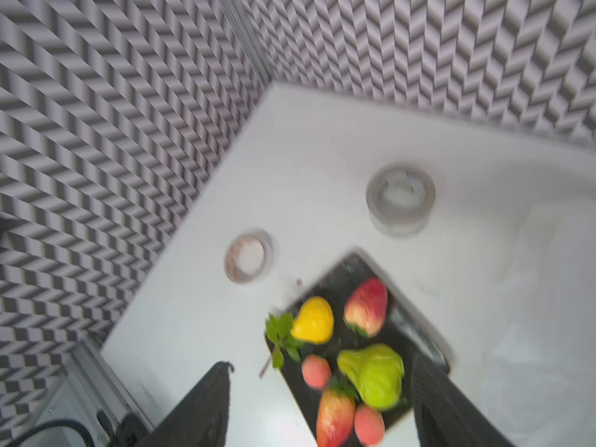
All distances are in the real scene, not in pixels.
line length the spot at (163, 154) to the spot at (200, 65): 19.8 centimeters
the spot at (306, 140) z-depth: 54.0 centimeters
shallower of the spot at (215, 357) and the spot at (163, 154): the spot at (215, 357)
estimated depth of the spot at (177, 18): 50.1 centimeters
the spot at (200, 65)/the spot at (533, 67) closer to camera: the spot at (533, 67)
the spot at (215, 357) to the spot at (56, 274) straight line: 32.8 centimeters
